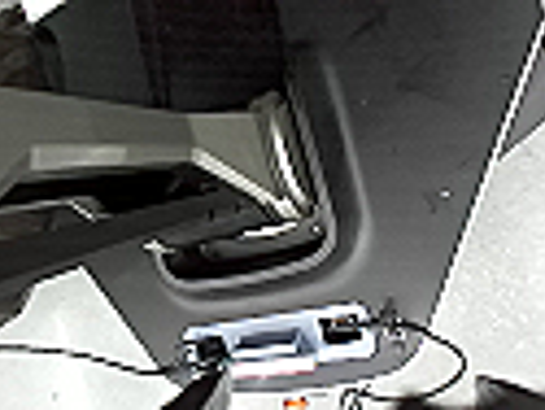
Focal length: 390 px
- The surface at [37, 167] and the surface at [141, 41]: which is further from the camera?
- I'd go with the surface at [141, 41].
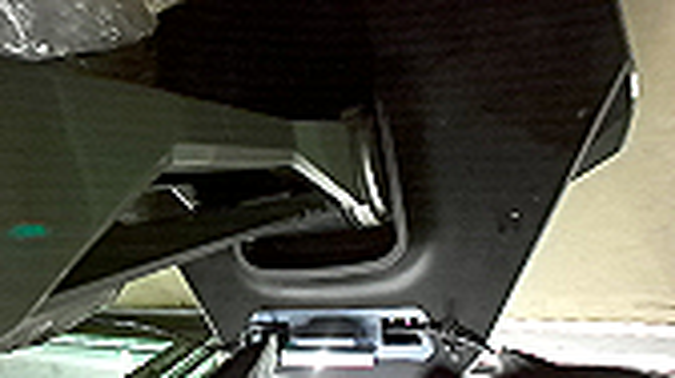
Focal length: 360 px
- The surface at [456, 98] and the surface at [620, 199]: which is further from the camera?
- I'd go with the surface at [620, 199].
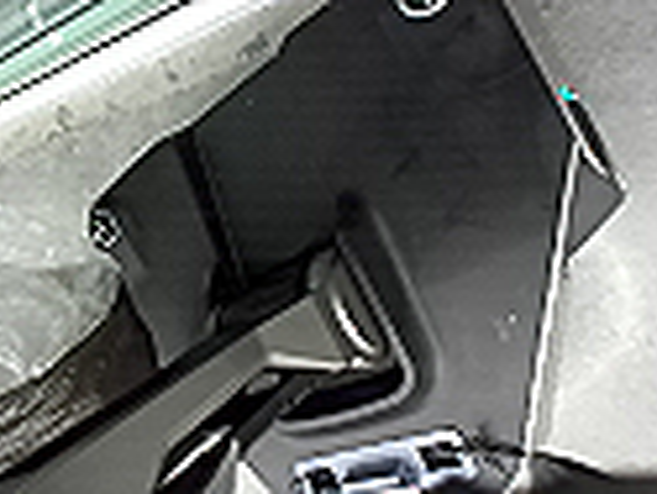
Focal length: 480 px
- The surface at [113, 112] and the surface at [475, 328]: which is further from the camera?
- I'd go with the surface at [113, 112].
